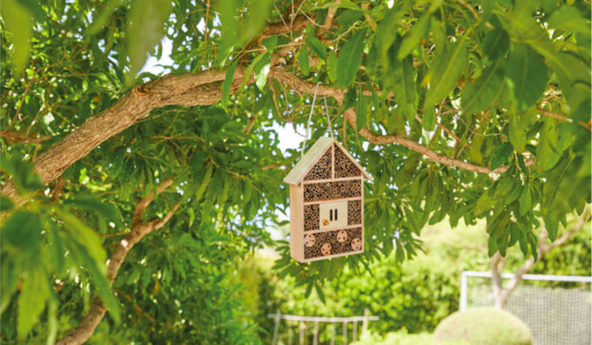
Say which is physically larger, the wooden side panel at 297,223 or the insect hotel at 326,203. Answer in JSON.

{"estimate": "insect hotel"}

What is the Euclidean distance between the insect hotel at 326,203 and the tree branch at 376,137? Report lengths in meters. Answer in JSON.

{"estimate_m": 0.40}

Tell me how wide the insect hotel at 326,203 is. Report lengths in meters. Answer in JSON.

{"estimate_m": 0.24}

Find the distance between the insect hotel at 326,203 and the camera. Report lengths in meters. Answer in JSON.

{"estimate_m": 2.69}

